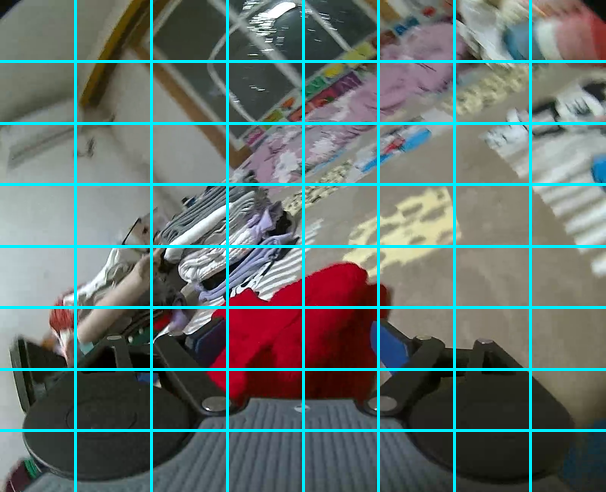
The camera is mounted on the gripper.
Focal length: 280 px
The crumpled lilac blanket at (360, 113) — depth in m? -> It's about 1.17 meters away.
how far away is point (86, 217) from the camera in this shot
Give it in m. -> Maybe 1.61 meters.
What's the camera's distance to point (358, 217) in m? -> Roughly 0.41 meters.
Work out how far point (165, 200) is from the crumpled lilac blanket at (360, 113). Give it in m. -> I get 1.79 meters.
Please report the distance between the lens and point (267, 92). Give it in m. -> The camera is 1.56 meters from point (267, 92).
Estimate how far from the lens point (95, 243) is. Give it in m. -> That's 1.60 meters.
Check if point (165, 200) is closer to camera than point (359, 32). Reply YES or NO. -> NO
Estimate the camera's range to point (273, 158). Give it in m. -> It's about 1.52 meters away.
